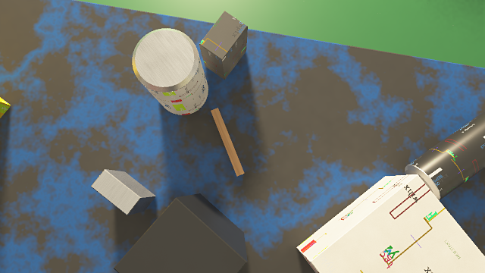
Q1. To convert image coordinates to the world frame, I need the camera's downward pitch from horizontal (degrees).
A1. 82

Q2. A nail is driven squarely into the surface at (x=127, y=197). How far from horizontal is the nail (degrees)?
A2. 90

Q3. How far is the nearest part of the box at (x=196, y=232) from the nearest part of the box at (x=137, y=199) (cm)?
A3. 3.8

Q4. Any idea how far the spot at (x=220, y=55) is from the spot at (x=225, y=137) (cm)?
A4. 10.9

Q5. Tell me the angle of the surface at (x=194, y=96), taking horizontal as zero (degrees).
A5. 90

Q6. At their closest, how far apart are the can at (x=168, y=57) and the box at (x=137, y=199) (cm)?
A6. 9.5

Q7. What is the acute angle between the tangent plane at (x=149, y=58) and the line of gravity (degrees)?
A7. 90

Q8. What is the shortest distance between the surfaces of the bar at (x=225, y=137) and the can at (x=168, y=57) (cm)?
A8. 1.2

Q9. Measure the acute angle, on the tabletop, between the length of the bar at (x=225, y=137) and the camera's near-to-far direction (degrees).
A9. 27

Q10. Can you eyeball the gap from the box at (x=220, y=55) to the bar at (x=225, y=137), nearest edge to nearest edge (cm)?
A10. 3.9

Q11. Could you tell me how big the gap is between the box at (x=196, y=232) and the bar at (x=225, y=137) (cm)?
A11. 4.7

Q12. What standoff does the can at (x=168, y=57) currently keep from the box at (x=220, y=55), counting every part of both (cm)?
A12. 1.1

